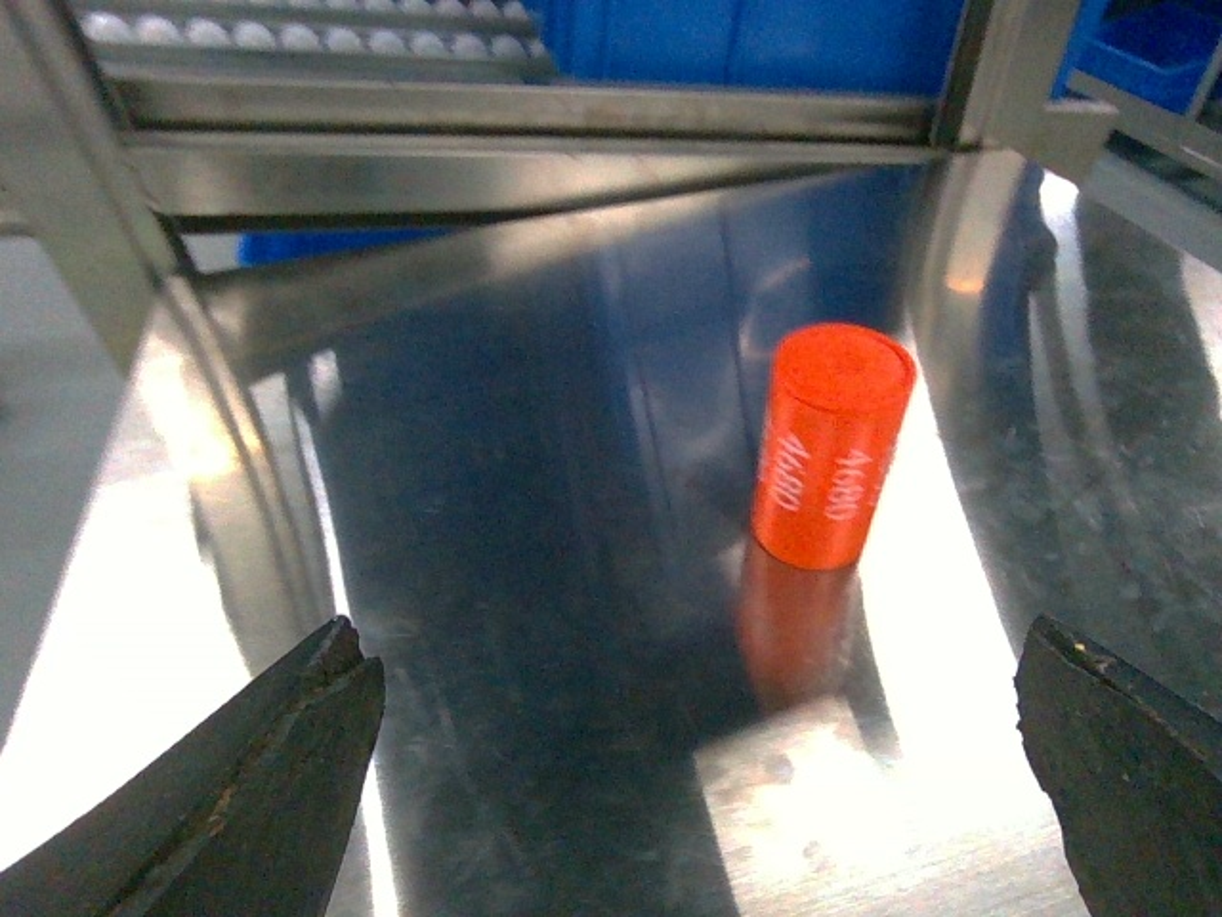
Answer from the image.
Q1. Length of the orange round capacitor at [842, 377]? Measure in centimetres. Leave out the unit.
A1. 9.2

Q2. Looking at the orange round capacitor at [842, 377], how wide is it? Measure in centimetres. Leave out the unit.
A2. 4.4

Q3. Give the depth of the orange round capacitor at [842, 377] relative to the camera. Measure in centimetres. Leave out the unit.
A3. 24.9

